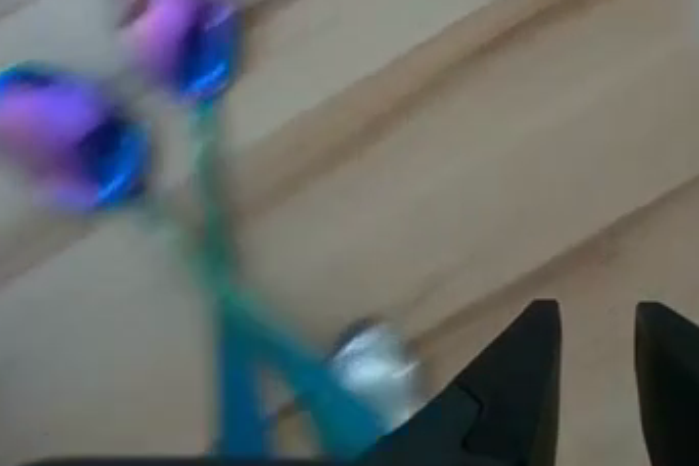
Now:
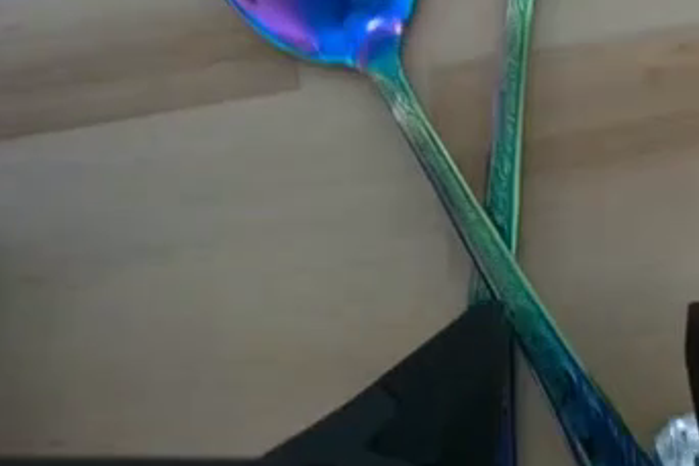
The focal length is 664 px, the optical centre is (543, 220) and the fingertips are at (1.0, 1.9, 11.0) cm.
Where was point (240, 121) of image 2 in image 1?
[66, 262]
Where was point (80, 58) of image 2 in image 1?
out of view
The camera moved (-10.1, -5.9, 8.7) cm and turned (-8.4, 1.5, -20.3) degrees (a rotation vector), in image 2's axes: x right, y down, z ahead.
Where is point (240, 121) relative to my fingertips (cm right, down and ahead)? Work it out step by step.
Match in image 1: (66, 262)
Lens distortion: small
With the camera's turn undone = (66, 262) rotated by (8.4, -1.5, 20.3) degrees = (62, -12)
Shift in x = 62 - 240 = -178 px
Pixels from centre = 62 - 543 = -481 px
Depth = (focal length * move right - pixels from centre * move ahead) / shift = (664 * (-10.1) - (-481) * 8.7) / (-178) = (-6706.4 - (-4184.7)) / (-178) = -2521.7 / (-178) = 14.2 cm
Right of the camera = (x - centre x) * depth / focal length = (240 - 543) * 14.2 / 664 = -6.5 cm
Down from the camera = (y - centre y) * depth / focal length = (121 - 220) * 14.2 / 664 = -2.1 cm
Offset = (right, down, depth) - fingertips = (-6.5, -2.1, 14.2) - (1.0, 1.9, 11.0) = (-7.5, -4.0, 3.2) cm
Between the fingers? no
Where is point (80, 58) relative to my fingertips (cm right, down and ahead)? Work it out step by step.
Match in image 1: out of view, so can't triangulate
Estimated depth ~ 14.5 cm
Right of the camera ~ -10.3 cm
Down from the camera ~ -3.6 cm
Offset = (right, down, depth) - fingertips = (-10.3, -3.6, 14.5) - (1.0, 1.9, 11.0) = (-11.3, -5.5, 3.5) cm
Between the fingers? no
